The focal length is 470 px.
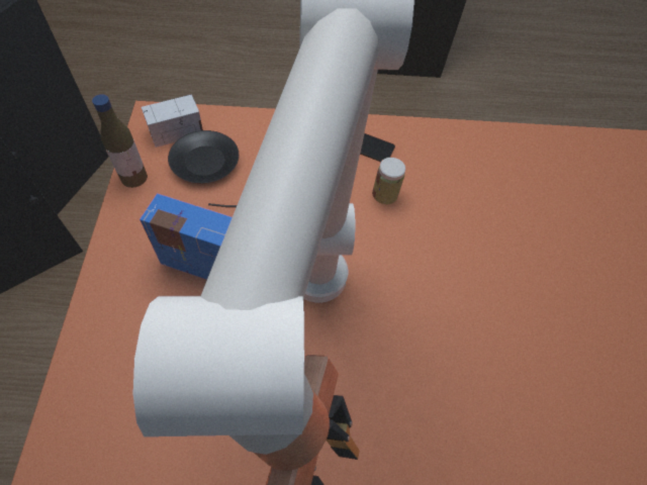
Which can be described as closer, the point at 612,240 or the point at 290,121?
the point at 290,121

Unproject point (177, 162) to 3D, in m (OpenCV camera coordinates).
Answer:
(-0.346, -0.190, 1.106)

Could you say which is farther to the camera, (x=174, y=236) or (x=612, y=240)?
(x=612, y=240)

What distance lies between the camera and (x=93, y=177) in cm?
213.9

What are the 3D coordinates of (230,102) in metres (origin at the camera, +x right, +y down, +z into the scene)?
(-0.485, -0.734, 2.452)

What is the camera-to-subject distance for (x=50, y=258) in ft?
6.042

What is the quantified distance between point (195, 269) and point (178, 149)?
348 millimetres

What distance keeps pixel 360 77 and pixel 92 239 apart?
80.1cm

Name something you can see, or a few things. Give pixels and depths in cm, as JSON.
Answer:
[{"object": "jar", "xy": [388, 181], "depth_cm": 102.2}, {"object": "plate", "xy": [203, 157], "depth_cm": 113.0}, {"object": "bottle", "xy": [119, 144], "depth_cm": 96.0}, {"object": "box", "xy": [172, 119], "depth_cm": 109.5}]

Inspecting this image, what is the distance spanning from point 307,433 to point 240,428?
8.1 centimetres

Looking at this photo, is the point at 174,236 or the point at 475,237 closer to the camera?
the point at 174,236

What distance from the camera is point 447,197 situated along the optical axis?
111.8cm

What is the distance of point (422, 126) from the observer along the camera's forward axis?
1239 mm

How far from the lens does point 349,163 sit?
615 millimetres

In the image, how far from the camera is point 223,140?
1.147 m

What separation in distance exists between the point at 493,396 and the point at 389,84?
6.867 feet

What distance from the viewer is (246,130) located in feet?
3.904

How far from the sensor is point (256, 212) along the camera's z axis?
33.4 cm
